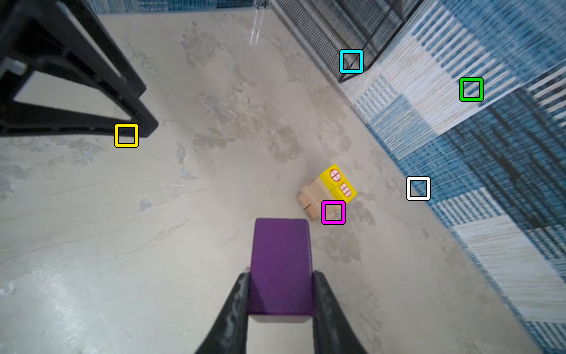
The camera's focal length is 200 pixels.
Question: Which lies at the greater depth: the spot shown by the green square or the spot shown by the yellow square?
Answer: The more distant is the spot shown by the green square.

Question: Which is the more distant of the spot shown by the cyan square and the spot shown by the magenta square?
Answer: It's the spot shown by the cyan square.

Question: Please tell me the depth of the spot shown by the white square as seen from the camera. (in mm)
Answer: Close to 554 mm.

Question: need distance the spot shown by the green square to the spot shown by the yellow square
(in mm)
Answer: Best guess: 575 mm.

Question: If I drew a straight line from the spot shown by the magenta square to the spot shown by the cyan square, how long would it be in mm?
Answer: 380 mm

